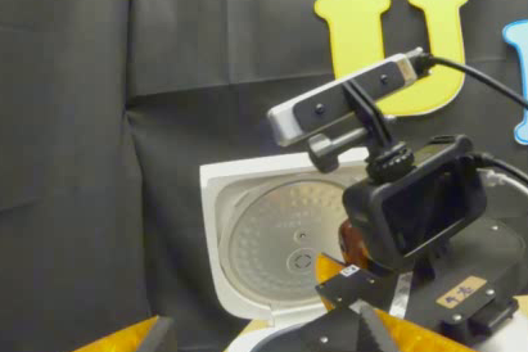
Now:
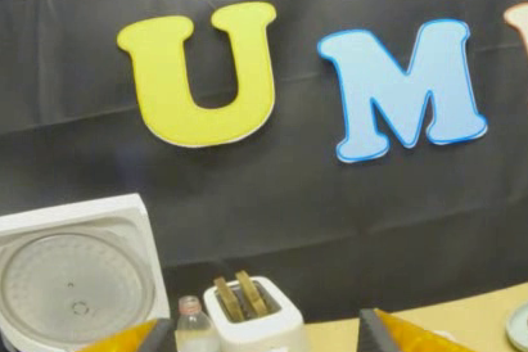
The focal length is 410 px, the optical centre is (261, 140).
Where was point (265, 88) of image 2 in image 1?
[457, 65]
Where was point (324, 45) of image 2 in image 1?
[509, 31]
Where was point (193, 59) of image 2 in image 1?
[389, 32]
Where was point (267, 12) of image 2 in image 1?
out of view
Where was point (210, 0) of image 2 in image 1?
out of view
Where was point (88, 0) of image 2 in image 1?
out of view
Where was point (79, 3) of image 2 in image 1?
out of view
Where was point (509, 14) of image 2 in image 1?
out of view
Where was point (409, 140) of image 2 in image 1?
out of view
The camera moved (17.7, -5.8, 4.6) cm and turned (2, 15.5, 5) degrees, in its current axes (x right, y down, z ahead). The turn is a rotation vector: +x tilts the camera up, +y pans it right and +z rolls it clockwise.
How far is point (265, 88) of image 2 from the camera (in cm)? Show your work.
Same point in image 1: (457, 65)
Lens distortion: too large to triangulate
Depth ≈ 88.5 cm
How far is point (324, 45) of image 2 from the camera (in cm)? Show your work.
Same point in image 1: (509, 31)
Lens distortion: too large to triangulate
Depth ≈ 87.6 cm
